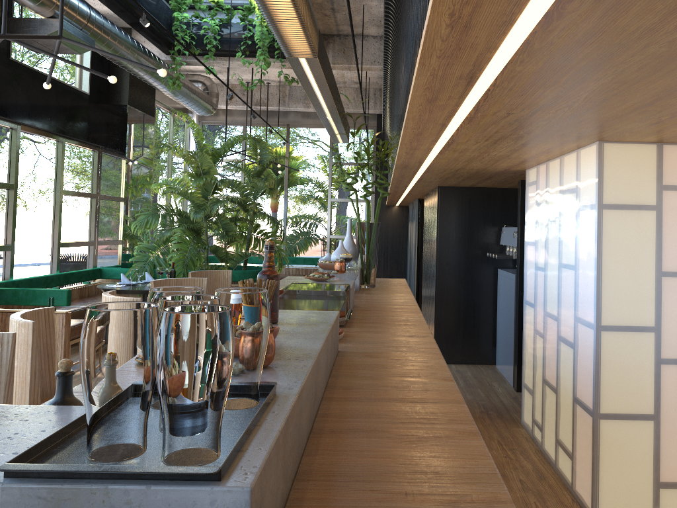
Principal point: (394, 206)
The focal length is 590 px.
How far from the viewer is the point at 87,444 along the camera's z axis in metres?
0.80

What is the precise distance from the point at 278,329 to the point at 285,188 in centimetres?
1165

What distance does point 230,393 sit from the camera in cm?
103

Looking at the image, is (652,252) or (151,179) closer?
(652,252)

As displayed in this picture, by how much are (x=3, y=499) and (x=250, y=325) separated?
1.35 ft

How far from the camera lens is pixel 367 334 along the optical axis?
2.63 metres

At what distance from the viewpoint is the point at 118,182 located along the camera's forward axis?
8.74m

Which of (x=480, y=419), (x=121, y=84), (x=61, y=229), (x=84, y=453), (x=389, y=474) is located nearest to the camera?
(x=84, y=453)

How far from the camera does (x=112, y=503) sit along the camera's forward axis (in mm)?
726

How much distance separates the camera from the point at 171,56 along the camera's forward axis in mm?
8472

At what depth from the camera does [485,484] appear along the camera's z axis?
110 centimetres

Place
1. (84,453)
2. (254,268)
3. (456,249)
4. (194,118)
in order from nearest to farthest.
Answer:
(84,453)
(456,249)
(254,268)
(194,118)

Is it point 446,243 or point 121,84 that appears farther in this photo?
point 121,84

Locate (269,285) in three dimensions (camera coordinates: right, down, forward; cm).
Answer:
(-38, 24, 178)

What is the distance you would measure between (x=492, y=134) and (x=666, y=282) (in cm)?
124

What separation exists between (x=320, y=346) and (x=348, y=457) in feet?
1.36

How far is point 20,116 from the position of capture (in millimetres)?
6662

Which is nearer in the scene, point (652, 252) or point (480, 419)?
point (652, 252)

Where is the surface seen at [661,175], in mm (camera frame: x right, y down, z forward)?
(1443, -170, 3173)

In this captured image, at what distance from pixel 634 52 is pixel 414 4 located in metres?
1.41

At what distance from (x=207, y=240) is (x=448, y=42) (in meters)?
8.44

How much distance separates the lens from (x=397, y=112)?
5.50 metres

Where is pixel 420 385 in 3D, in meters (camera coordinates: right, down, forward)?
(0.08, 0.54, 1.80)
